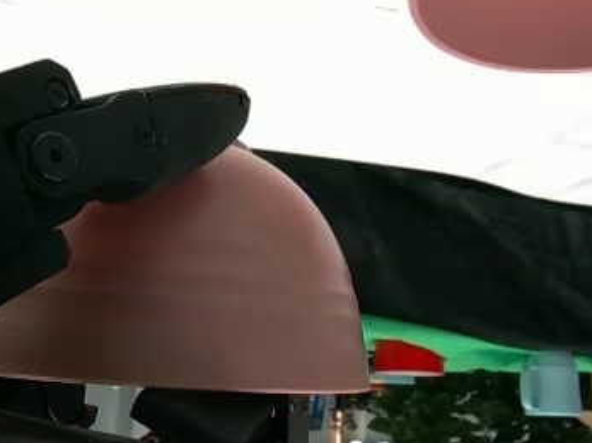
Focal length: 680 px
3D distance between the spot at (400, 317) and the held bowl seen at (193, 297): 75.2 cm.
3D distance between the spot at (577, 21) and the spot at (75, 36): 24.3 cm.
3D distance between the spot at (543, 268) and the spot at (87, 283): 86.1 cm.
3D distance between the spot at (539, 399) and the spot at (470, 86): 65.5 cm.
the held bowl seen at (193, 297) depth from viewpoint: 11.9 cm.
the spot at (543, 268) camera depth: 89.8 cm.
